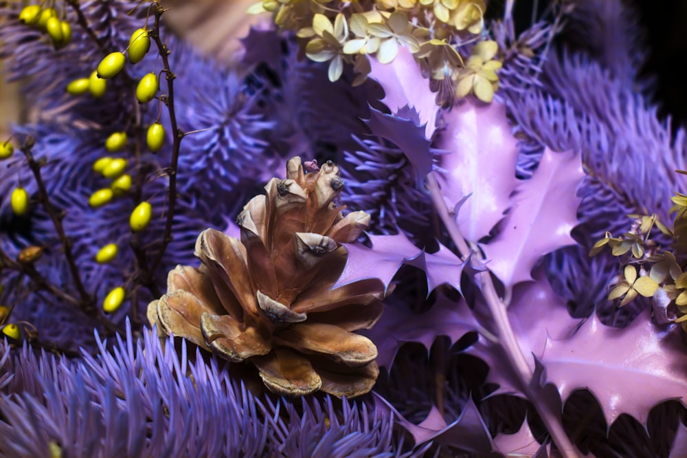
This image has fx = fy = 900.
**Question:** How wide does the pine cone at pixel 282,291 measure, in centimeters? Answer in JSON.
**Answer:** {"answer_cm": 6.5}

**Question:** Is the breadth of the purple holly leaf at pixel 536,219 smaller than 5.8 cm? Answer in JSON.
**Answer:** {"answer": true}

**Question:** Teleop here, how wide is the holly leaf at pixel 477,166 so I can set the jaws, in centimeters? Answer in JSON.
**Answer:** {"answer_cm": 2.4}

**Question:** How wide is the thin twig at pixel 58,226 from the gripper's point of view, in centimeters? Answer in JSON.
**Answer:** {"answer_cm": 0.2}

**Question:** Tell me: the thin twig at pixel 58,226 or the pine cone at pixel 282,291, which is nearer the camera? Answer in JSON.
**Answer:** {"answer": "pine cone"}

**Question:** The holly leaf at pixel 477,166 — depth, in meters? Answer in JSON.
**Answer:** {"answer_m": 0.287}

